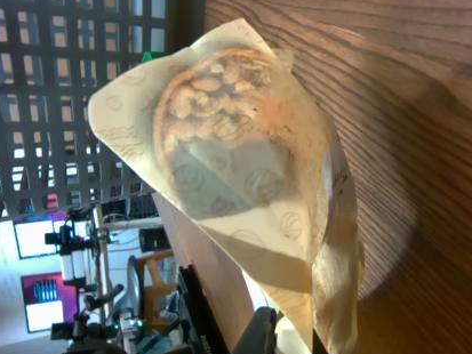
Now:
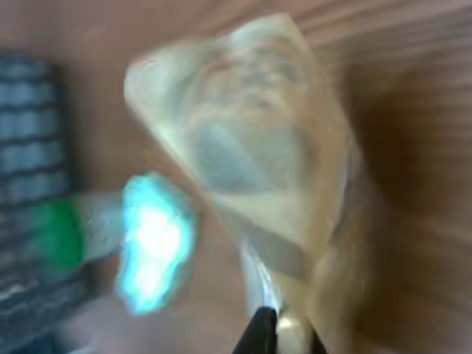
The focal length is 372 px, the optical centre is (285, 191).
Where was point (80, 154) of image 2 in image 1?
[183, 13]
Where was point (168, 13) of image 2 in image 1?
out of view
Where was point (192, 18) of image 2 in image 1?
out of view
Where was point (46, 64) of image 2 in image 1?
out of view
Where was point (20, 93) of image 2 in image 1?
out of view
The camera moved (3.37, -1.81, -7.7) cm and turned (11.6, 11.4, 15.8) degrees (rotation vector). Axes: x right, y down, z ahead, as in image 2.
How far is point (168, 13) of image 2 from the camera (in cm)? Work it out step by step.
Match in image 1: out of view, so can't triangulate
Depth: about 30.9 cm
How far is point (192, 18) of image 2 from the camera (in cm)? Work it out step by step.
Match in image 1: out of view, so can't triangulate
Depth: about 28.6 cm
